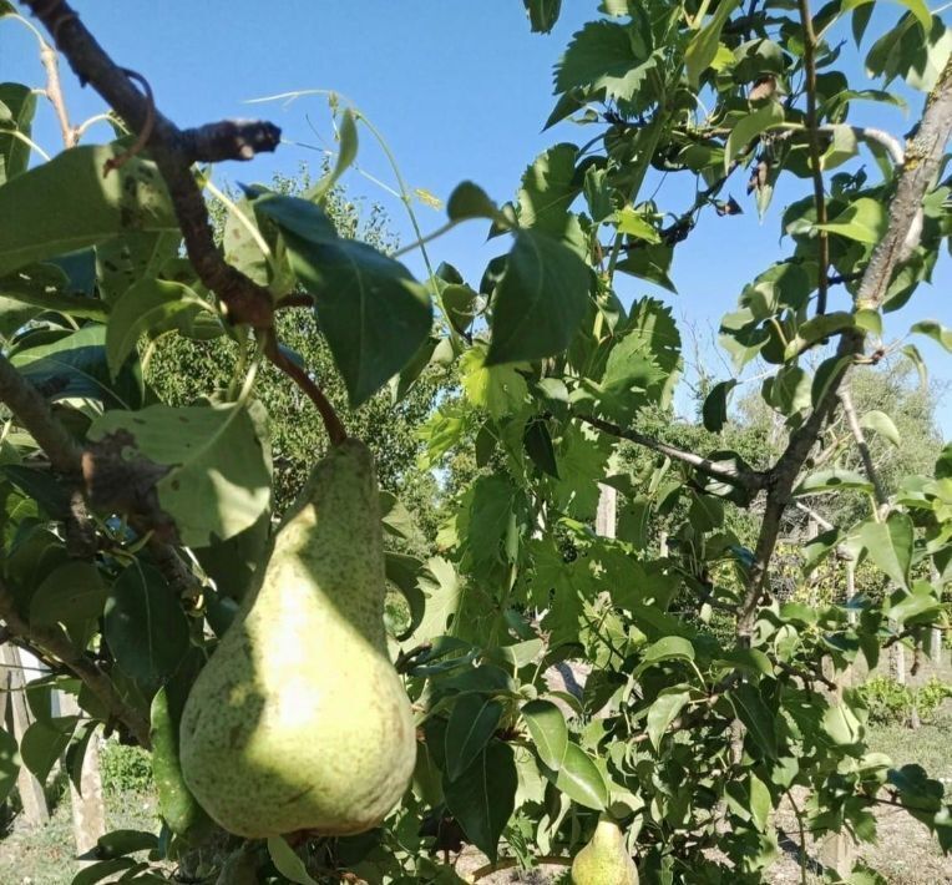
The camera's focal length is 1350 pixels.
<question>Tell me the distance from the viewpoint to the small pear at column 308, row 676.
[A] 453 millimetres [B] 254 millimetres [C] 805 millimetres</question>
<answer>[A]</answer>
<question>the depth at the spot at pixel column 222, row 716?
[A] 447 millimetres [B] 2052 millimetres [C] 957 millimetres</question>
<answer>[A]</answer>
<question>How far off is the large green leaf at column 199, row 463 from whoever took this picture?
[A] 425 millimetres [B] 102 millimetres [C] 209 millimetres</question>
<answer>[A]</answer>
<question>how far the small pear at column 308, row 676 from the spot at pixel column 393, row 301
[A] 235 millimetres [B] 82 millimetres [C] 139 millimetres [D] 48 millimetres</question>
<answer>[C]</answer>
<question>Can you tell how far the green leaf at column 353, row 296 is from the camera?
[A] 389 millimetres [B] 191 millimetres [C] 794 millimetres [D] 1619 millimetres</question>
<answer>[A]</answer>
<question>Which sits in front relative to the camera, the spot at pixel column 393, row 301 or the spot at pixel column 47, row 630?
[A] the spot at pixel column 47, row 630 [B] the spot at pixel column 393, row 301</question>
<answer>[B]</answer>
<question>How far away from the viewer does the spot at pixel column 82, row 387 sit?
[A] 534 millimetres [B] 1094 millimetres [C] 764 millimetres [D] 1566 millimetres</question>
<answer>[A]</answer>
